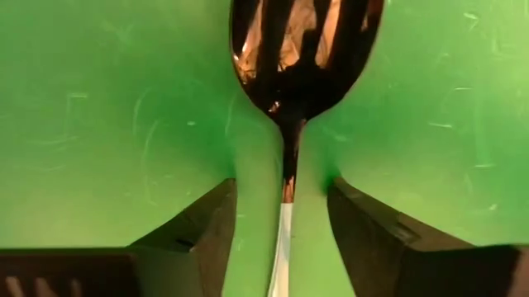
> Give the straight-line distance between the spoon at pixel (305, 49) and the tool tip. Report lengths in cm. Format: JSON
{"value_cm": 5.6}
